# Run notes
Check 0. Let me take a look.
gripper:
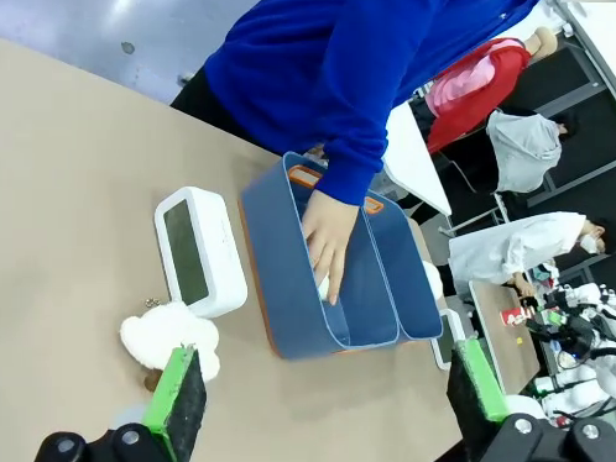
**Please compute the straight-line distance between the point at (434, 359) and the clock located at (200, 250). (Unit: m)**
I get 0.72 metres.

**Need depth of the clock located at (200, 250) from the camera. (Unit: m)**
Approximately 0.44 metres.

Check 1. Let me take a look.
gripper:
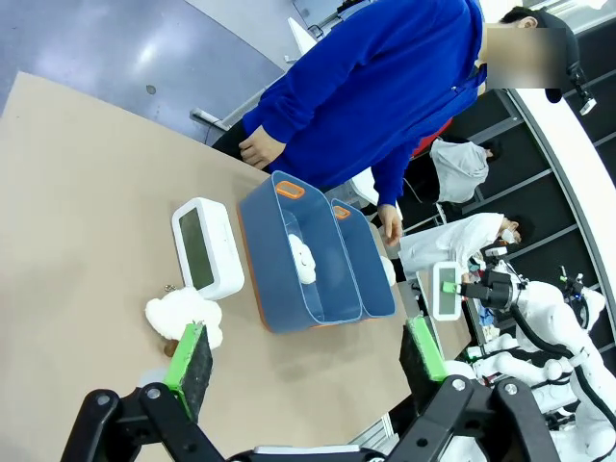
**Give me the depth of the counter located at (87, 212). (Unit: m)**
Close to 0.37 metres.

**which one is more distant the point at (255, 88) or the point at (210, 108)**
I think the point at (255, 88).

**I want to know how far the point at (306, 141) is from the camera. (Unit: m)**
I'd say 0.81 metres.

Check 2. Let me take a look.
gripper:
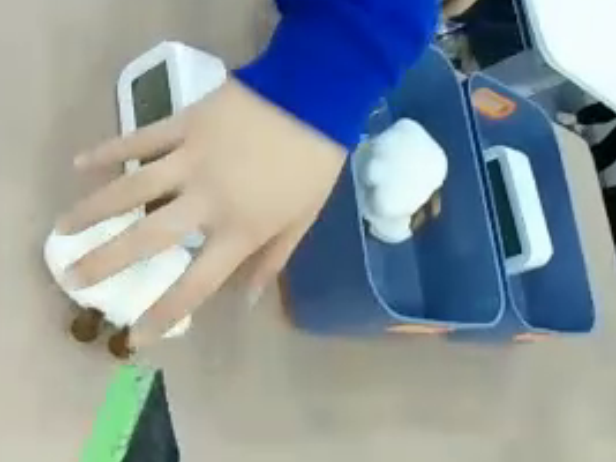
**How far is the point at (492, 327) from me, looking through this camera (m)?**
Somewhere near 0.72 metres.

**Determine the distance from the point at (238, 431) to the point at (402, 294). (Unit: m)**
Roughly 0.25 metres.

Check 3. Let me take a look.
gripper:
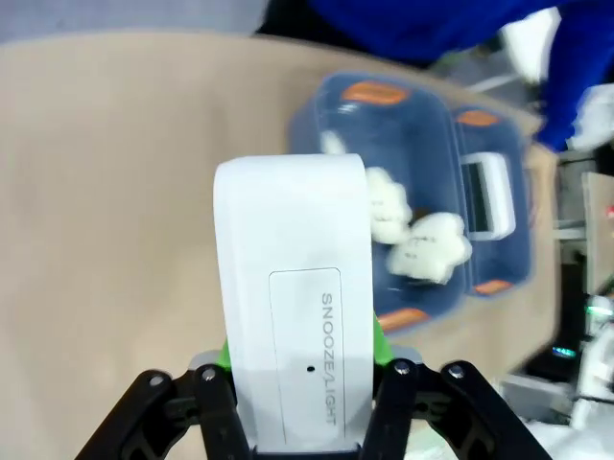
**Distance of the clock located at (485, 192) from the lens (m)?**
Roughly 0.47 metres from the viewpoint.

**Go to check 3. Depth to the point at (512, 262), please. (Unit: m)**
Roughly 0.54 metres.

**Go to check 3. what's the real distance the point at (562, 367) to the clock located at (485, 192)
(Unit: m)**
My estimate is 2.50 metres.

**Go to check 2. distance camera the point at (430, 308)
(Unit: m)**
It's about 0.80 metres away.

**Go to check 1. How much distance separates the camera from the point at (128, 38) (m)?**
Estimated at 1.61 metres.

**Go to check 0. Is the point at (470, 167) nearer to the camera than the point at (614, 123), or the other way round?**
Pretty sure it's the point at (470, 167).

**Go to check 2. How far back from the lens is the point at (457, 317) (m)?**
I'd estimate 0.78 metres.

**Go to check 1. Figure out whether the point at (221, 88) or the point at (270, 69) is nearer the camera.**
Going with the point at (221, 88).

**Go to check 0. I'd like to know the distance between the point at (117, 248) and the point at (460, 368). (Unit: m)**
Looks like 0.39 metres.

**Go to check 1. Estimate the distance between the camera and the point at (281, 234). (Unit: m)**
Around 0.55 metres.

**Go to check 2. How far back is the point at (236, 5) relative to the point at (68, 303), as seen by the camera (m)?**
Depth difference is 0.21 metres.

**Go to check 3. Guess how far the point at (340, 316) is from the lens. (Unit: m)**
0.10 metres, roughly.

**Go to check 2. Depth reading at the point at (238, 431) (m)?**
Looks like 0.60 metres.

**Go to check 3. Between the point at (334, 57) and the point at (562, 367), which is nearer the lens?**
The point at (334, 57) is the nearer one.

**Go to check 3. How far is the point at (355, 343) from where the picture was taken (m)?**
Close to 0.10 metres.

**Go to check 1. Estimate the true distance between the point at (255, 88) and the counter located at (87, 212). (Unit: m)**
The distance is about 2.61 metres.

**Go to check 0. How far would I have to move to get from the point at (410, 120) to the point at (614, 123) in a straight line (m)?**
About 3.40 metres.

